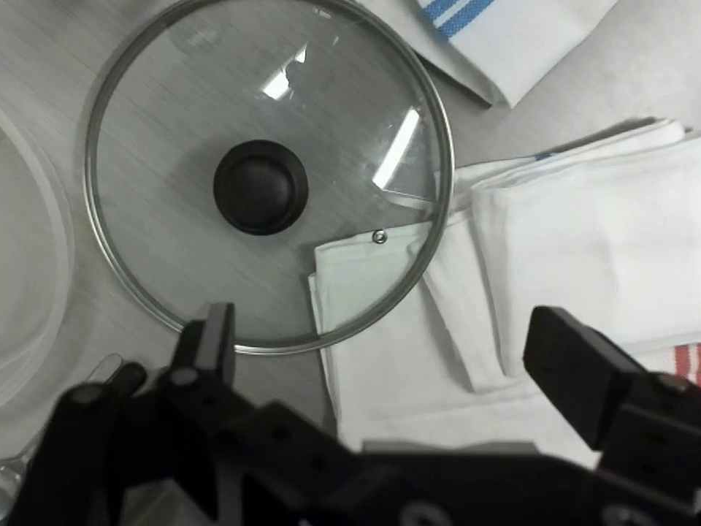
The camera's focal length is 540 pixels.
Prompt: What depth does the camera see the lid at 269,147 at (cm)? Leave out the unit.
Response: 31.7

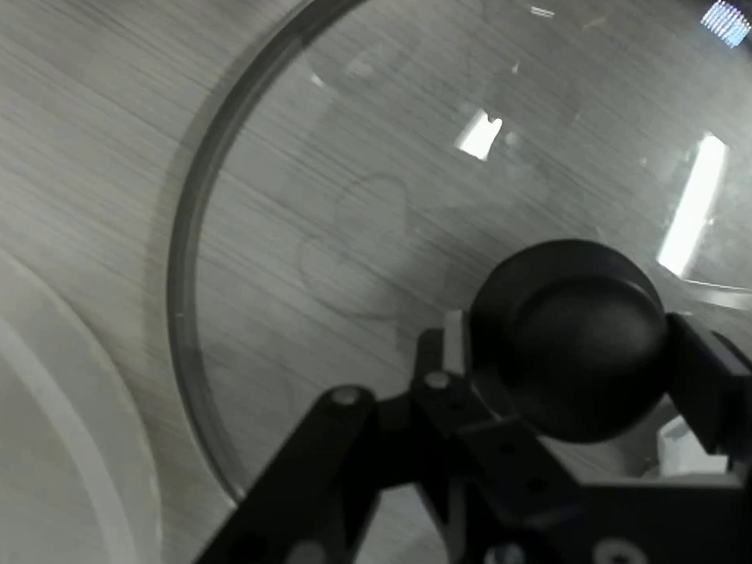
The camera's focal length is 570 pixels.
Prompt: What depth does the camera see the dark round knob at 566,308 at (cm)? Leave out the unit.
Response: 14.8

